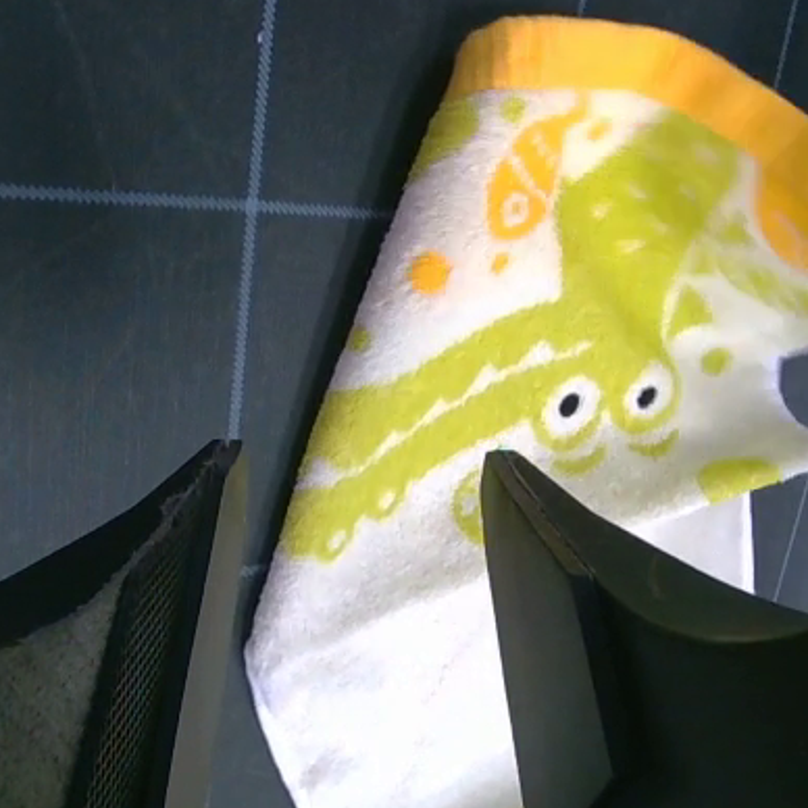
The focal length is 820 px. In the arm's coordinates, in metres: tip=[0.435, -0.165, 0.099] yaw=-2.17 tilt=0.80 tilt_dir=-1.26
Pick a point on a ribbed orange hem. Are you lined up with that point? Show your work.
Ribbed orange hem: pixel (534, 53)
Spot straight below the gripper: (197, 355)
Error right in the image ≈ 0.093 m
Error up in the image ≈ 0.079 m
Image right, in the arm's axes = (cos(yaw), sin(yaw)) = (cos(-2.17), sin(-2.17)) = (-0.564, -0.826)
Image up, in the arm's axes = (-sin(yaw), cos(yaw)) = (0.826, -0.564)
Move = error right * image right + error up * image up = 0.093 * (-0.564, -0.826) + 0.079 * (0.826, -0.564) = (0.013, -0.121) m
Target = tip + move = (0.435, -0.165) + (0.013, -0.121) = (0.448, -0.286) m
Length of the move = sqrt(0.013^2 + (-0.121)^2) = 0.122 m
Lined up (within 0.02 m)? 0.122 >= 0.02, so no
